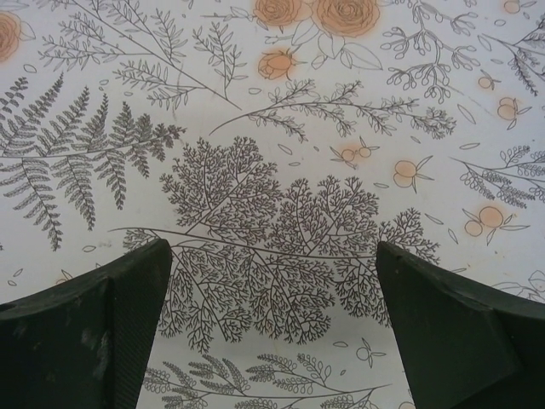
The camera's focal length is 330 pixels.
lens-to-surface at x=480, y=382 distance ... 8 cm.
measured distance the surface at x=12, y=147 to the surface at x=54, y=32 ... 8 cm.
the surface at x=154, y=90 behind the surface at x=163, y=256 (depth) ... 5 cm.
